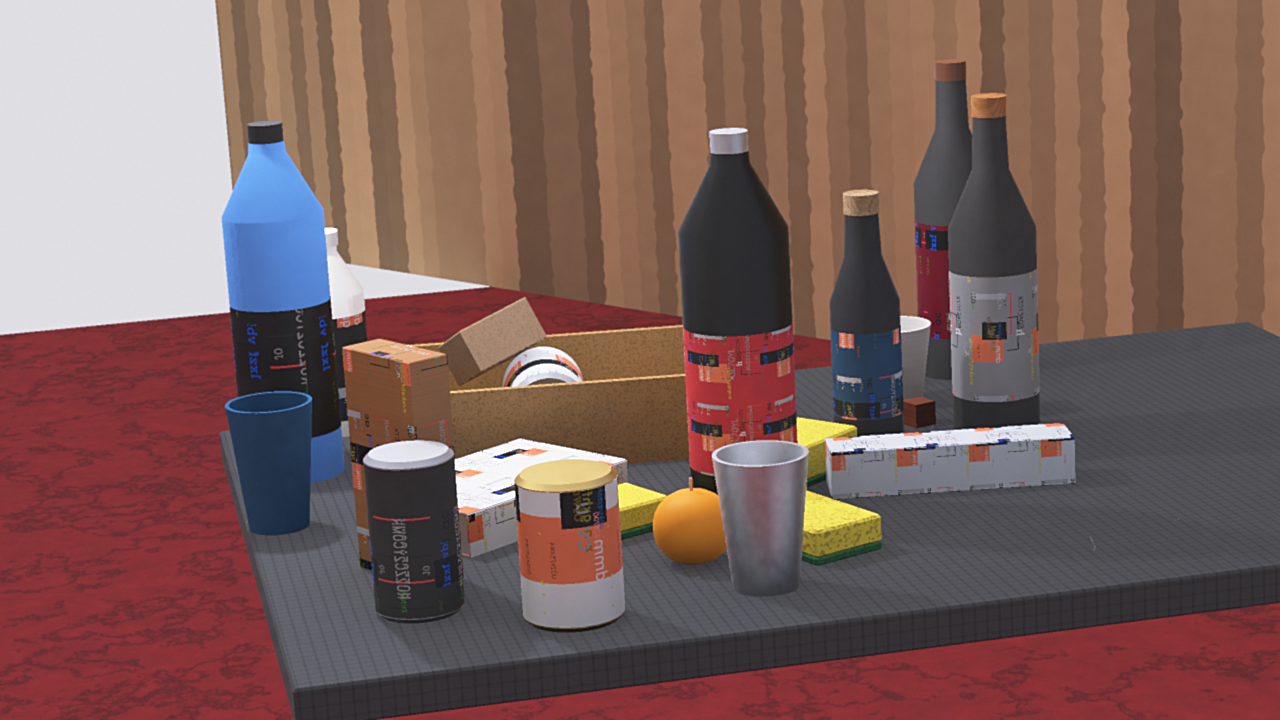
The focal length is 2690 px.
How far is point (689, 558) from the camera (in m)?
2.037
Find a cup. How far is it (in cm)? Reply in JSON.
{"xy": [273, 459], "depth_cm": 217.3}
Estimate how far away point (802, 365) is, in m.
5.997
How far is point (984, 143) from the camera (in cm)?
229.9
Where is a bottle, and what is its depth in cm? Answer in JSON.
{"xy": [282, 290], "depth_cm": 229.9}
